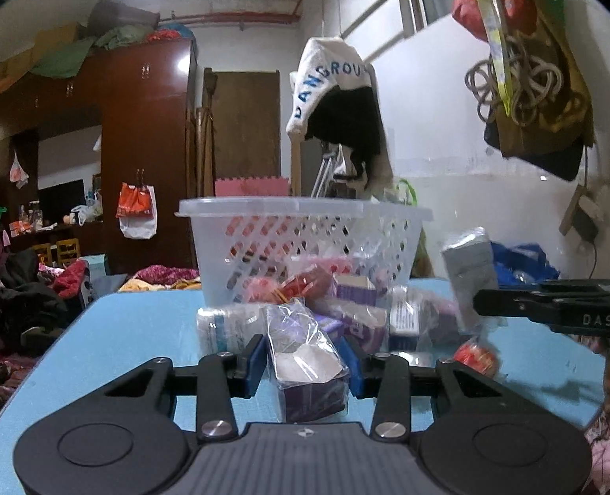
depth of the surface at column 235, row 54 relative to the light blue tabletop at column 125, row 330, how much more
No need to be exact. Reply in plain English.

Relative to the light blue tabletop at column 125, row 330, the surface at column 235, row 54 is further back by 234 centimetres.

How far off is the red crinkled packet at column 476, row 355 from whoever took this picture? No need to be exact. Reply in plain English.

The image puts the red crinkled packet at column 476, row 355 at a depth of 18 centimetres.

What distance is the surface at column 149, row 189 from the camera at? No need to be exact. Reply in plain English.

The surface at column 149, row 189 sits 214 centimetres from the camera.

